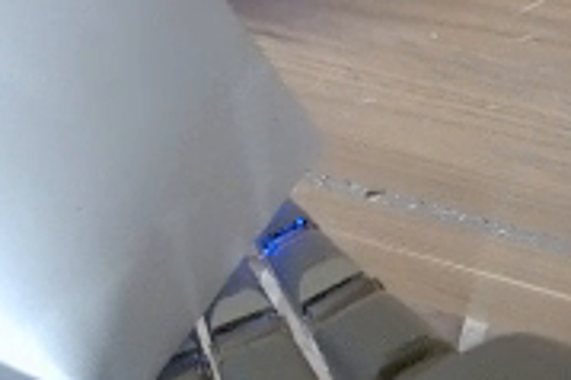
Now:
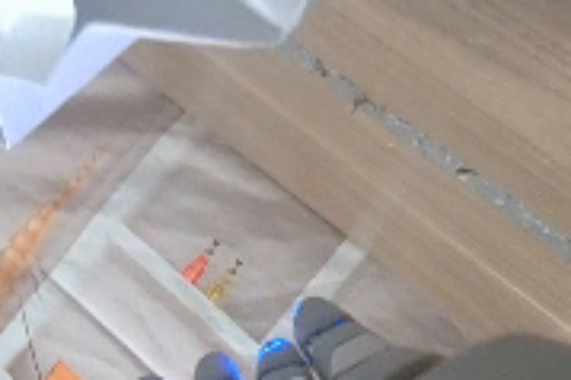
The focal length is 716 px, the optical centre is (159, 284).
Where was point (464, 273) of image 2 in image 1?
[390, 261]
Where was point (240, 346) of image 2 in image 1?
out of view
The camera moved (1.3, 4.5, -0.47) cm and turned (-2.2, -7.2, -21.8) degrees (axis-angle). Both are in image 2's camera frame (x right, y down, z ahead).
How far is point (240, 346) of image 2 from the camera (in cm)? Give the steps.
Same point in image 1: out of view, so can't triangulate
Depth by eye ≈ 59.6 cm
